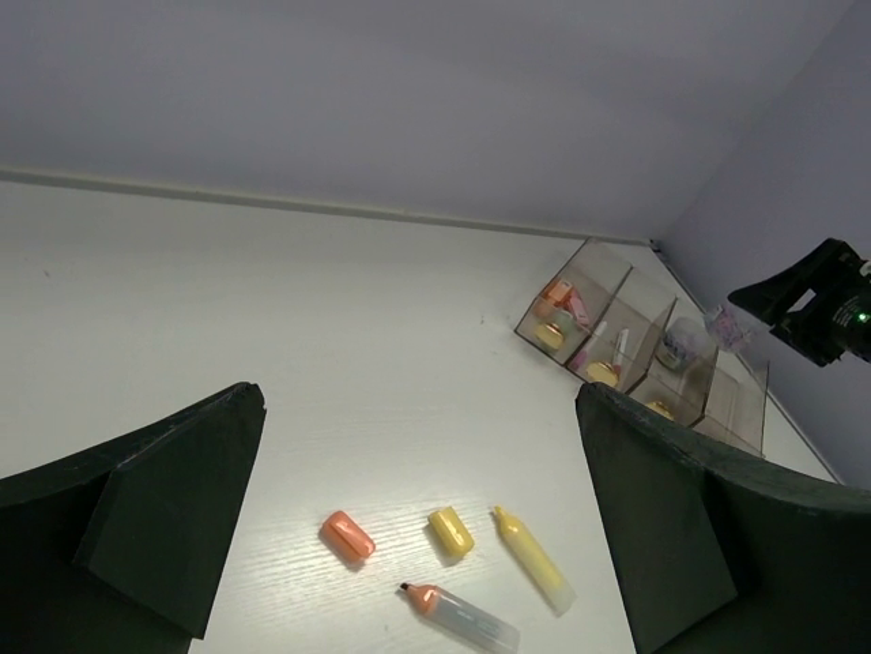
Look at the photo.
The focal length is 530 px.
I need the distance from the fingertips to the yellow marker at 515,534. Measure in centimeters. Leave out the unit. 37.2
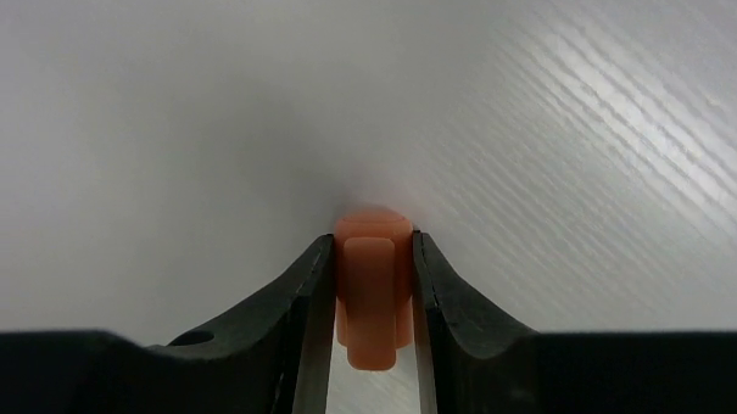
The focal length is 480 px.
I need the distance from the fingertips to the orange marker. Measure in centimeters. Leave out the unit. 2.2
